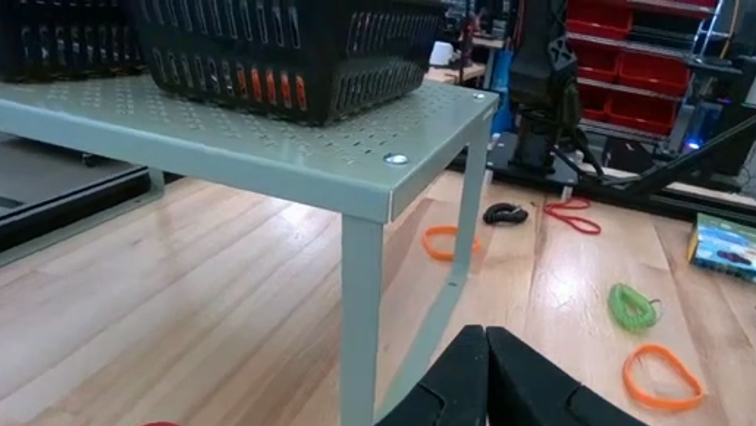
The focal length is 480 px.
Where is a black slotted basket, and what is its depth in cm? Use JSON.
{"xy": [294, 59], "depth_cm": 19.1}
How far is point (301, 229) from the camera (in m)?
0.456
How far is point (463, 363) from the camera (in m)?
0.084
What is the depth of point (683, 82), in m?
3.714
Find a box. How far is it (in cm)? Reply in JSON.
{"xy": [727, 250], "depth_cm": 49.3}
